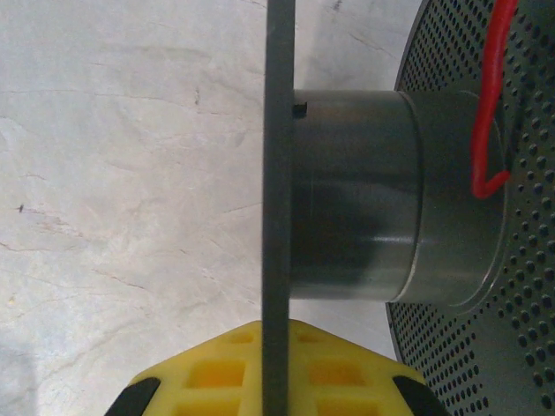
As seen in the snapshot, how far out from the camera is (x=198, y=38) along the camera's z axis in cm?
24.0

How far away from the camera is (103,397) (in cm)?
25.0

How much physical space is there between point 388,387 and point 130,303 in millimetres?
228

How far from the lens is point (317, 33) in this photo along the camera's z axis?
236 mm

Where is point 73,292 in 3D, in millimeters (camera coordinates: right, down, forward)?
(-149, 62, 249)

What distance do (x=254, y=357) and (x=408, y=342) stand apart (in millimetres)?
103

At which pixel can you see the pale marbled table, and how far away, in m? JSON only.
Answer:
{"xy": [127, 173], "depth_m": 0.245}

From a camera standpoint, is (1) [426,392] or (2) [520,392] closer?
(1) [426,392]

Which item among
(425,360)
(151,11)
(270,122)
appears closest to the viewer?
(270,122)

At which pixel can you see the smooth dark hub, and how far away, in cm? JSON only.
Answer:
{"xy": [356, 190], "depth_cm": 9.8}

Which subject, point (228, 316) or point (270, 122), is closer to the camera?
point (270, 122)

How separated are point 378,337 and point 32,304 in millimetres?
252

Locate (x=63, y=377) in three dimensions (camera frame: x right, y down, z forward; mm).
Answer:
(-159, 126, 251)

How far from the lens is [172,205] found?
9.60 inches

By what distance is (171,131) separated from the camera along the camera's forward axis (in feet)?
0.796

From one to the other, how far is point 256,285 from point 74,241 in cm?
13.6

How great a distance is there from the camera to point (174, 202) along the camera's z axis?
24.4cm

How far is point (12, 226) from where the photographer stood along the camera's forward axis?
0.820 feet

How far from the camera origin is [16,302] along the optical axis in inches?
9.88
